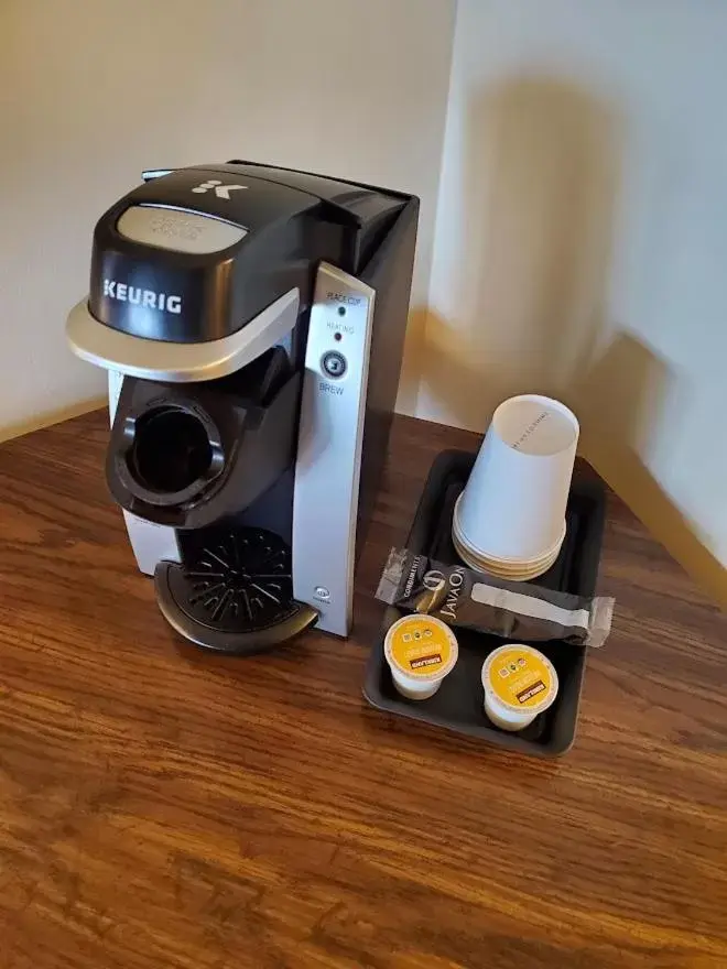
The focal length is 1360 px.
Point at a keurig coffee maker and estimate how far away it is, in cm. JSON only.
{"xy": [249, 387], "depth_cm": 76.2}
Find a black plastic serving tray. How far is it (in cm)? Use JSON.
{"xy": [476, 644], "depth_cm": 87.0}
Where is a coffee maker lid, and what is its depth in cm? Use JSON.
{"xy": [178, 355], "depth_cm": 68.4}
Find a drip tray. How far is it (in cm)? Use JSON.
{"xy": [232, 590], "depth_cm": 87.0}
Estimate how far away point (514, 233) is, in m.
1.01
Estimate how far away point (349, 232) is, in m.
0.76
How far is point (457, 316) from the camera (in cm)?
109.3
